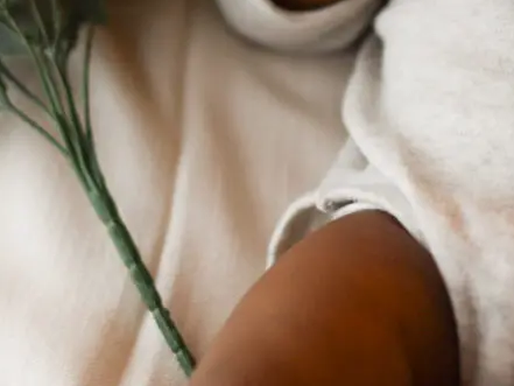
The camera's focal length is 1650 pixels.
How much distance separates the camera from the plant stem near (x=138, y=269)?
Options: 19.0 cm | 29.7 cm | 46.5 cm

46.5 cm

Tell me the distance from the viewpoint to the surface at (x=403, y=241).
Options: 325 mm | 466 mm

466 mm

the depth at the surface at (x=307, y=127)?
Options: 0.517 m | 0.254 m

0.517 m

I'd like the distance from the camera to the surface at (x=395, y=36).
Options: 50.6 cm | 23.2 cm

50.6 cm

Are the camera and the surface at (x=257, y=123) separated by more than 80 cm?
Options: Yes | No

No

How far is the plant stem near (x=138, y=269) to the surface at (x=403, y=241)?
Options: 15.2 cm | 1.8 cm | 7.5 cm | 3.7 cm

7.5 cm

